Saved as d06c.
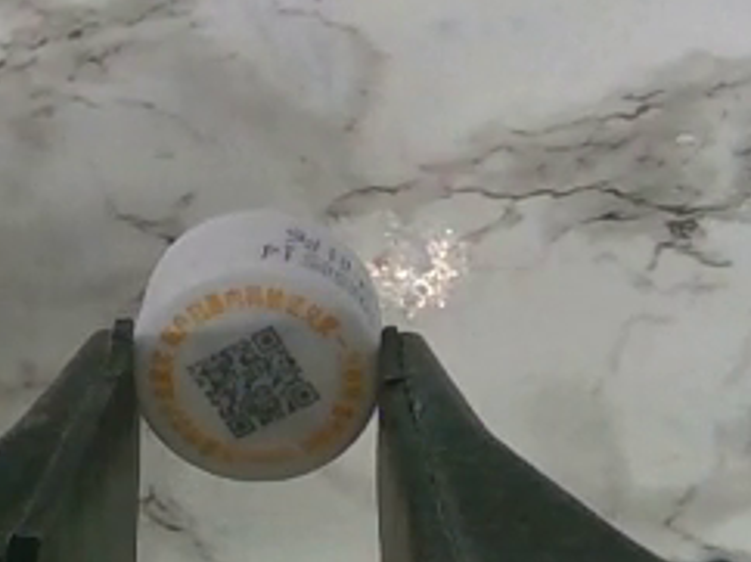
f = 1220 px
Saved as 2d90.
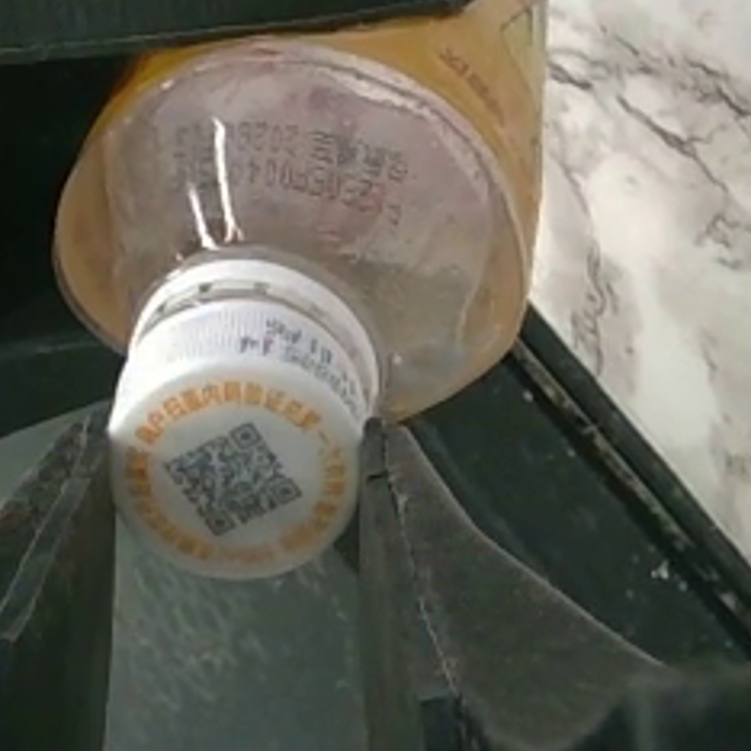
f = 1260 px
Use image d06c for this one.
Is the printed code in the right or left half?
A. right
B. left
B

